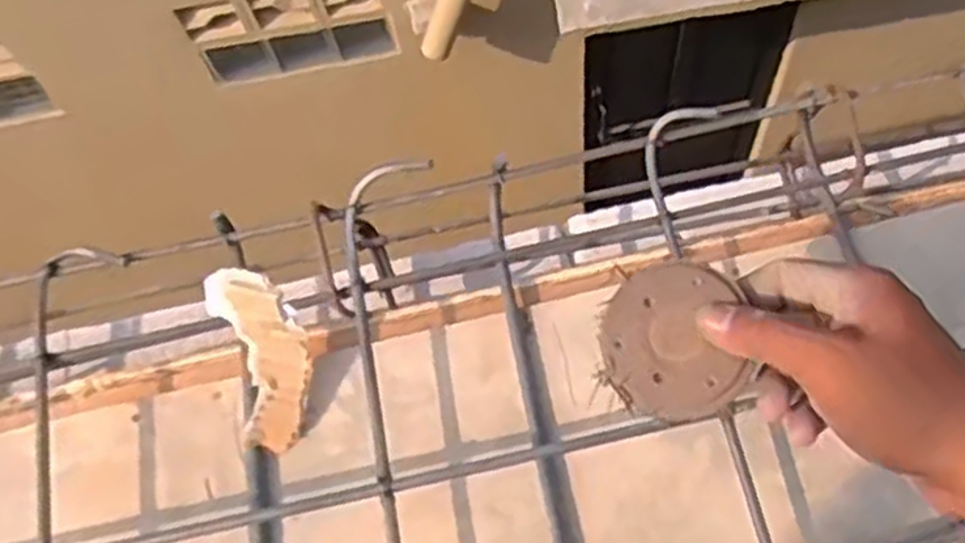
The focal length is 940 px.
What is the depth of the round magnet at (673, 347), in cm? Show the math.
Edges: (676, 260), (676, 423)
True size: about 7.1 cm
Apparent size = 423 - 260 = 163 px
Depth = focal length * true size / apparent size = 940 * 7.1 / 163 = 40.9 cm
